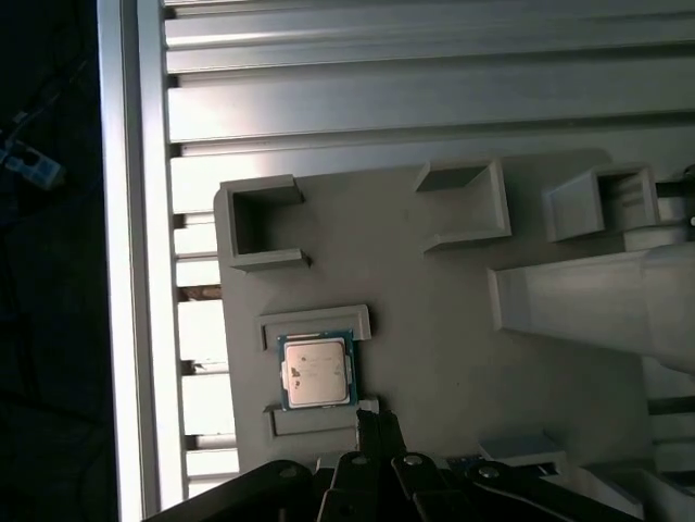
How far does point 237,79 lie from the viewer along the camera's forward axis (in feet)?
0.786

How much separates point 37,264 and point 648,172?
1217mm

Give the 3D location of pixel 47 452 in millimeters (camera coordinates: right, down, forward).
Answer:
(-717, 444, 1014)

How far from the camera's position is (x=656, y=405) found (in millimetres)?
233

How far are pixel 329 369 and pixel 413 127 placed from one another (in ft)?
0.453

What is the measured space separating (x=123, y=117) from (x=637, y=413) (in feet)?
1.053

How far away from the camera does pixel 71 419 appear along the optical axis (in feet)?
3.328

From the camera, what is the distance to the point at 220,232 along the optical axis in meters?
0.228

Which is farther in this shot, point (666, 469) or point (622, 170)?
point (666, 469)

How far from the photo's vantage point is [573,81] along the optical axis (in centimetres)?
24.1

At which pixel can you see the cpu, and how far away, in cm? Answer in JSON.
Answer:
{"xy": [317, 371], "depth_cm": 21.1}

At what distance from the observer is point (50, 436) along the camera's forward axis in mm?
1014

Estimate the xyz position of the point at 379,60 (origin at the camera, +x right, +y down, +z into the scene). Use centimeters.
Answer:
(1.8, -11.6, 24.0)

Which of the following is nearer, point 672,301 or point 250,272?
point 672,301

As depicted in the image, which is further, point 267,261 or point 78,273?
point 78,273

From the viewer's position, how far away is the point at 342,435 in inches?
8.67

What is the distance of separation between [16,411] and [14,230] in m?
0.435

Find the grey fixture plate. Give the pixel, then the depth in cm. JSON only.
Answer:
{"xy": [434, 315], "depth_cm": 22.6}

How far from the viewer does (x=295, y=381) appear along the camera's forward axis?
211mm
